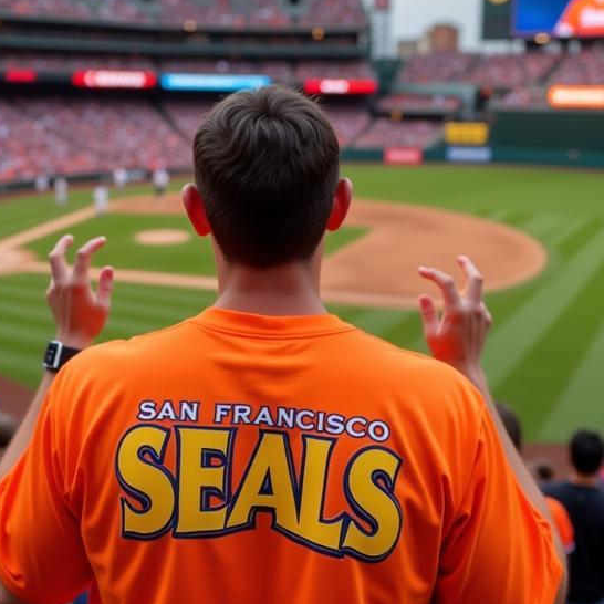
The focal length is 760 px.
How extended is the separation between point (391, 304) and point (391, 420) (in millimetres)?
17741

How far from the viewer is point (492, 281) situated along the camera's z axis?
2148 centimetres

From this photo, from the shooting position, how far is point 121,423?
5.24 feet

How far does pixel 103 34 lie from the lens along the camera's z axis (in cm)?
5533

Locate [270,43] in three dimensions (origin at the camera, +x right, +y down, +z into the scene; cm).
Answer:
(-269, -2169, 6268)

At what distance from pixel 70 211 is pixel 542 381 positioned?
23854mm

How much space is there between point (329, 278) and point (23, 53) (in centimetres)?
3893

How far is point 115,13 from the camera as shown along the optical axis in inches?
2180

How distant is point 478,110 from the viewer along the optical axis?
6009 cm

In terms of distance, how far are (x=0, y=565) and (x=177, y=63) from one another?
62463 mm

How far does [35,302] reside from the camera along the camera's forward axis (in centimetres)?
1985

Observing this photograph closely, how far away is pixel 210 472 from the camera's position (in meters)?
1.56

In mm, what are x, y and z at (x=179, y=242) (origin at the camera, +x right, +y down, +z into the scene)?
(-4346, -2112, 26509)

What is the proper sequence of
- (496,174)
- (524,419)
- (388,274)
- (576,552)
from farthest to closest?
(496,174), (388,274), (524,419), (576,552)

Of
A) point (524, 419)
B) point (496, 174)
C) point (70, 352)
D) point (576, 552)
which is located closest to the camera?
point (70, 352)

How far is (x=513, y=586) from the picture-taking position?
1.67 m

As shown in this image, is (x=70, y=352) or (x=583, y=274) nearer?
(x=70, y=352)

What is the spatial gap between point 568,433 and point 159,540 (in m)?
12.6

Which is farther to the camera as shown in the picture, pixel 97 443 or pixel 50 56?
pixel 50 56

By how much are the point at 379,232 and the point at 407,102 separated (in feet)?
121

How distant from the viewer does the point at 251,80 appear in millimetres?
56930

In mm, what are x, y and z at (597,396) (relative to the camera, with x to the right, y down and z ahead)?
(5436, 1725, 14523)

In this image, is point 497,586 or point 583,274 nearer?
point 497,586
